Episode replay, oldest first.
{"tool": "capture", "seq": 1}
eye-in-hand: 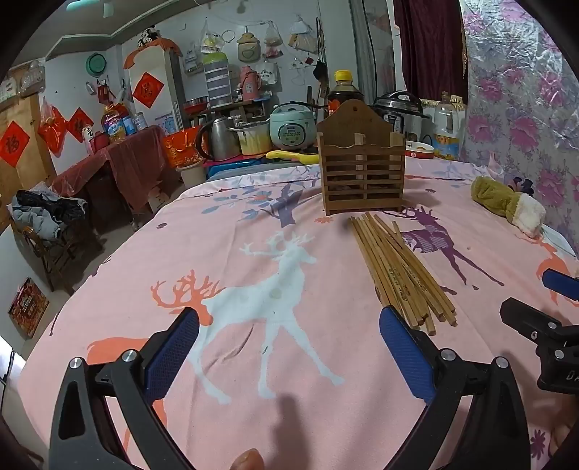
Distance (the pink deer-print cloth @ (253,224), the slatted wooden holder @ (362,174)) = 7.8 inches
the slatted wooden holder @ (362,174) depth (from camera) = 13.3 inches
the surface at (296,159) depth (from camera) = 30.3 inches
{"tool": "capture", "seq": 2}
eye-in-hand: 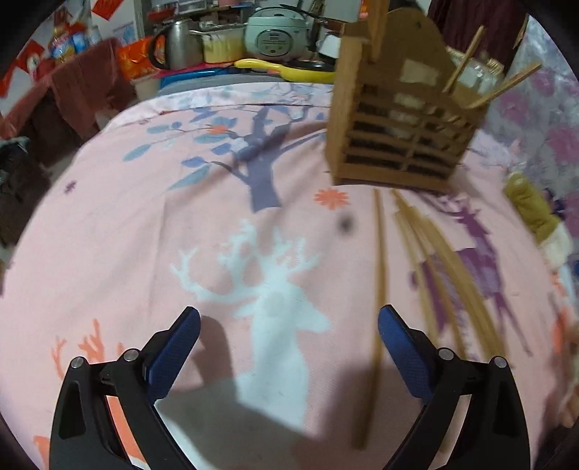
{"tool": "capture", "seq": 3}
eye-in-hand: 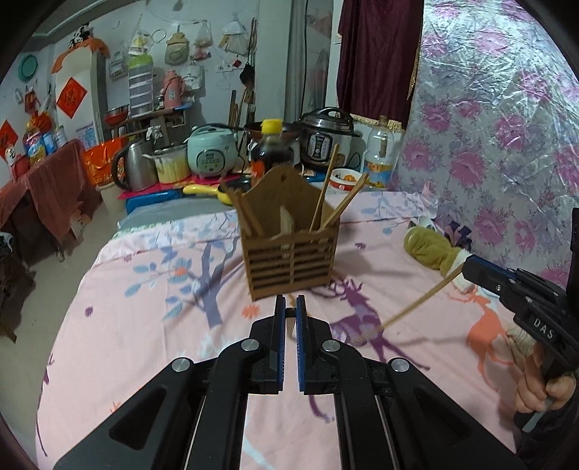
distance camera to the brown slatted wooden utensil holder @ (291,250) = 12.9 inches
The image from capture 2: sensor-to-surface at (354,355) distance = 4.6 inches
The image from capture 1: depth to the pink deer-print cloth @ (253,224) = 14.2 inches
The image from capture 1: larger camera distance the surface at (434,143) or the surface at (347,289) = The surface at (434,143)
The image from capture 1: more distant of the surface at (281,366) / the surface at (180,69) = The surface at (180,69)
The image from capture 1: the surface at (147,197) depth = 61.4 inches
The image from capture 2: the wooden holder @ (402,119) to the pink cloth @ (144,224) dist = 9.2 inches
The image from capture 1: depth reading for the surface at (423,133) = 32.7 inches
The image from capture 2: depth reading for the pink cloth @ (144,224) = 6.1 inches
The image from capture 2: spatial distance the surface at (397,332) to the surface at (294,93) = 16.0 inches
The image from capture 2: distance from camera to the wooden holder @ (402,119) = 5.9 inches
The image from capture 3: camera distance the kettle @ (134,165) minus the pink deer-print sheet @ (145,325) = 17.4 inches
